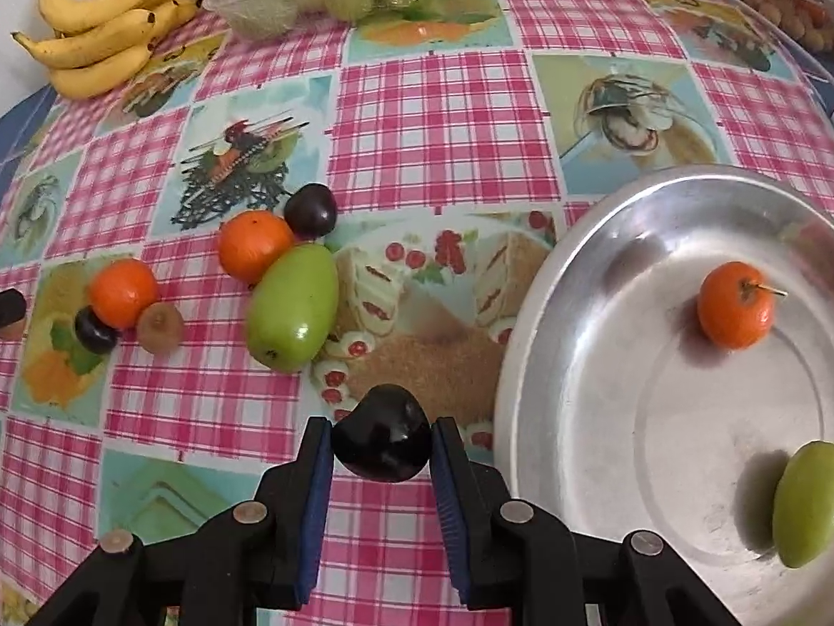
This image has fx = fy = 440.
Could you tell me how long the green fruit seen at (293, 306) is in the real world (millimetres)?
55 mm
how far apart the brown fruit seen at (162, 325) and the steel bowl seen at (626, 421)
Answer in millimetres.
212 mm
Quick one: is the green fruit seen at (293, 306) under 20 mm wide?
no
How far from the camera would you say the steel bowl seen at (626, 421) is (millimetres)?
150 mm
